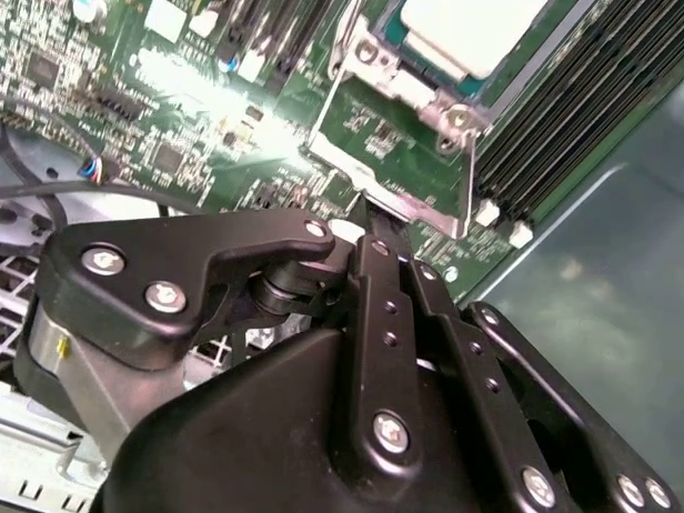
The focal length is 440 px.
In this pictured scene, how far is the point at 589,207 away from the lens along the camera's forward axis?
192 mm

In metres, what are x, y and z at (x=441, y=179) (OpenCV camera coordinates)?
(0.045, -0.035, 0.201)

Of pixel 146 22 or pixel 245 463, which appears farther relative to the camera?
pixel 146 22

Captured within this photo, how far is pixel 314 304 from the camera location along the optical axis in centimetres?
11.4

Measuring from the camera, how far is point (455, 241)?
21.9 cm

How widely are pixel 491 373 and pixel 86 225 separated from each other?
0.080 m

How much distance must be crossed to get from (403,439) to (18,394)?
17.6 centimetres

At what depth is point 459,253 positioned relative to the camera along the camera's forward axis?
0.730 ft

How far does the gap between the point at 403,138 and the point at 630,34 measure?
94 mm

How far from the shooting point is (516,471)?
0.217 ft

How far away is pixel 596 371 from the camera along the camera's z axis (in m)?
0.154

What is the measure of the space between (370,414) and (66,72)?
192 mm

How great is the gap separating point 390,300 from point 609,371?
0.101 meters

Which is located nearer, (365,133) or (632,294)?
(632,294)

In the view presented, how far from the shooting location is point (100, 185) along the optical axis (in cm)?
19.4

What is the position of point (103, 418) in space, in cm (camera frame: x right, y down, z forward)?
(-3.5, 2.4, 6.5)

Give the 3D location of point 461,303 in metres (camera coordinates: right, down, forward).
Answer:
(0.064, 0.025, 0.238)

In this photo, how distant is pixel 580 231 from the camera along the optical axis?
0.190m

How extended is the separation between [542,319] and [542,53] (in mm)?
107

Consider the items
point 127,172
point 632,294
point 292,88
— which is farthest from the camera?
point 127,172

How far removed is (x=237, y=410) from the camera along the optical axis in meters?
0.063

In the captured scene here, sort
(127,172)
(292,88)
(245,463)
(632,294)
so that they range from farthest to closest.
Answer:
(127,172) > (292,88) > (632,294) > (245,463)
